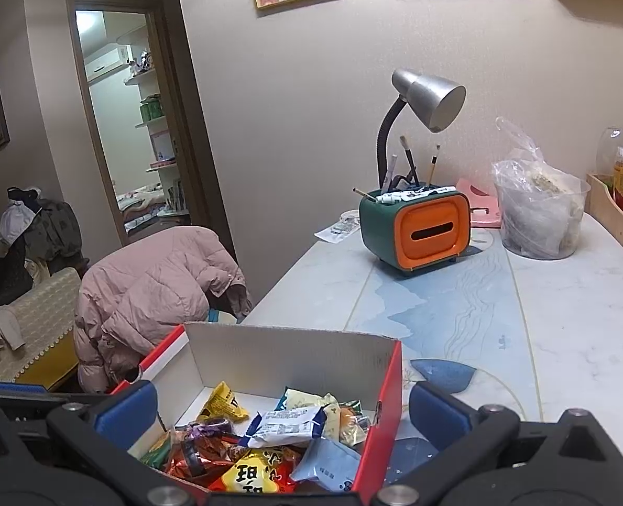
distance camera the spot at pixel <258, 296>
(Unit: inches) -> ~61.3 in
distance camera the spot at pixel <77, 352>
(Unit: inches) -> ~39.9 in
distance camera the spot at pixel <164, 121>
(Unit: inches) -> ~116.1 in
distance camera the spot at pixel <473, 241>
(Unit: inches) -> ~33.9 in
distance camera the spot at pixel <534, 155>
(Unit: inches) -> ~30.1 in
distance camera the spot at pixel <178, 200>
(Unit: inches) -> ~124.6 in
